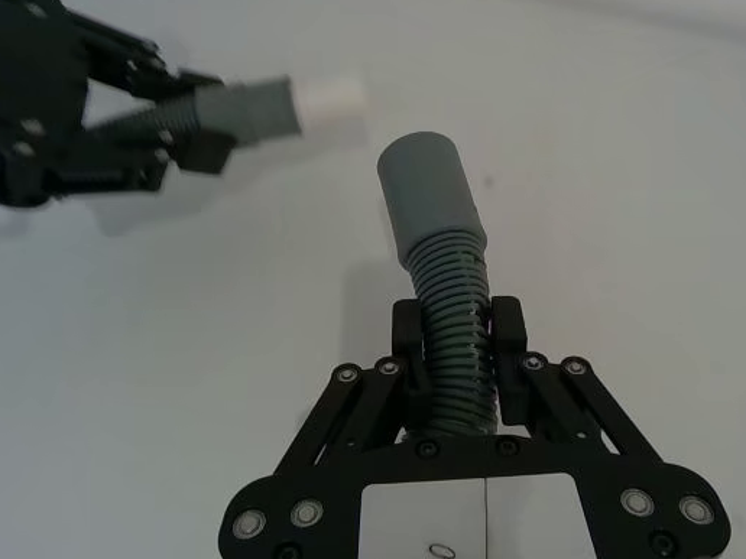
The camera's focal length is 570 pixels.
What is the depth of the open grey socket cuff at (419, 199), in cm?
18.8
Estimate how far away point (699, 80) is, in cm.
26.8
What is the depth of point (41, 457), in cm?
19.2
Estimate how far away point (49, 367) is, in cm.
20.6
